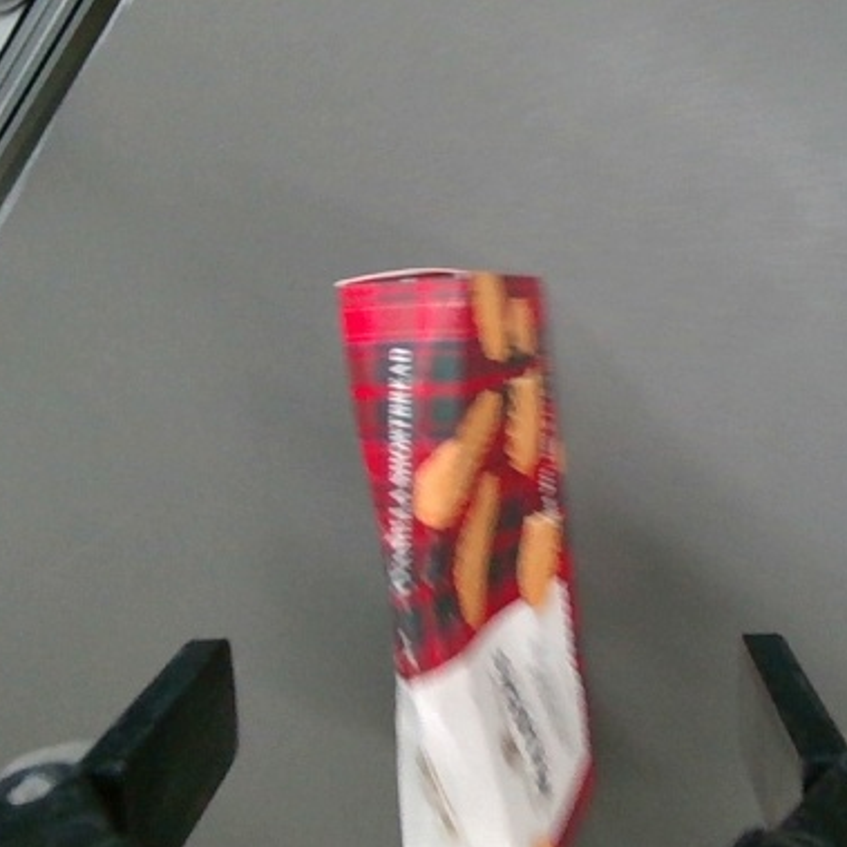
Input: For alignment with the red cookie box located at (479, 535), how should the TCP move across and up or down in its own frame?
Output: 10 mm to the left, then 29 mm down.
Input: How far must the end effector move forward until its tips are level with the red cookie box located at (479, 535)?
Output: Approximately 136 mm.
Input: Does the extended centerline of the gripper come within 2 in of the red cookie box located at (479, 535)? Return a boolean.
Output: true
